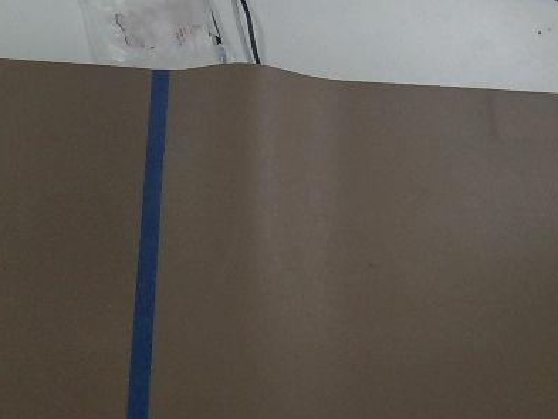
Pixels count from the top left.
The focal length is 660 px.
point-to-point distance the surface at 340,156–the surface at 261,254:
7.5cm
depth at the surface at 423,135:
39.2cm
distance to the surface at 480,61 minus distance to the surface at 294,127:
15.8cm
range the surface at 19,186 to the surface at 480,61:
37.5cm
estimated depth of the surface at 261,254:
35.8cm
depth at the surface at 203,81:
39.3cm
